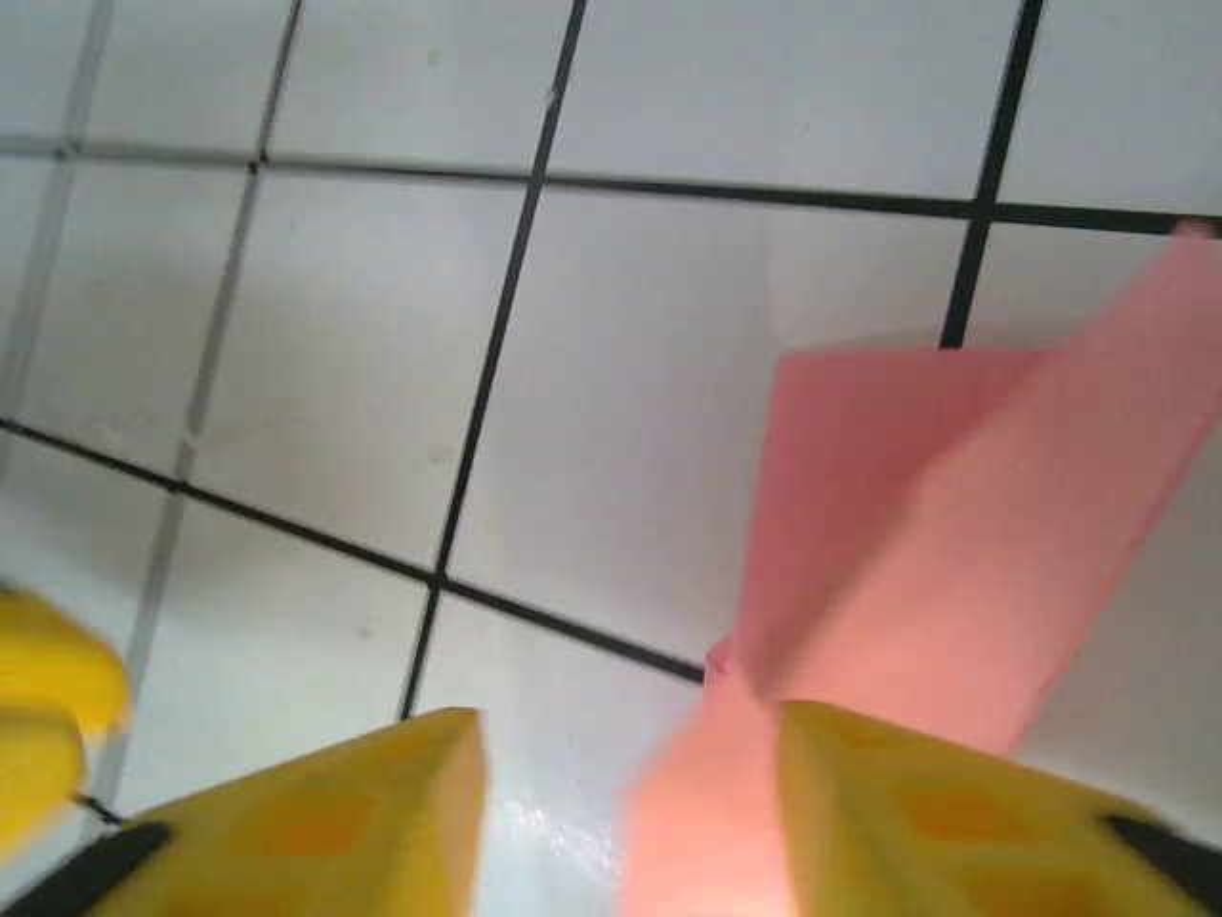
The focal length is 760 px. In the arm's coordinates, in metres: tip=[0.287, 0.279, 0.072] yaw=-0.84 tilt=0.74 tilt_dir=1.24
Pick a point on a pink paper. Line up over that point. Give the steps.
Pink paper: at (957, 505)
Going straight down, the gripper lands at: (754, 686)
Error right in the image ≈ 0.039 m
Error up in the image ≈ 0.033 m
Image right, in the arm's axes = (cos(yaw), sin(yaw)) = (cos(-0.84), sin(-0.84)) = (0.667, -0.745)
Image up, in the arm's axes = (-sin(yaw), cos(yaw)) = (0.745, 0.667)
Move = error right × image right + error up × image up = 0.039 × (0.667, -0.745) + 0.033 × (0.745, 0.667) = (0.051, -0.007) m
New position = tip + move = (0.287, 0.279) + (0.051, -0.007) = (0.338, 0.272) m
Distance to move = √(0.051² + (-0.007)²) = 0.051 m
Already lined up (within 0.02 m)? 0.051 ≥ 0.02, so no
